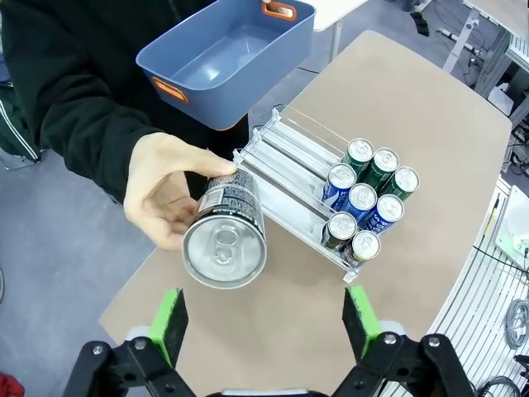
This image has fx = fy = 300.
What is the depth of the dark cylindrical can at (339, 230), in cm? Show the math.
Physical size ≈ 4.8 cm
Opposite edges: (327, 223), (350, 238)
Apparent size = √((350 − 327)² + (238 − 223)²) = 27 px
Depth = focal length × physical size ÷ apparent size = 300 × 4.8 ÷ 27 = 53.3 cm
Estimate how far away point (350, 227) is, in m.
0.51
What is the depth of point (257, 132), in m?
0.71
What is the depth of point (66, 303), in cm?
144.2
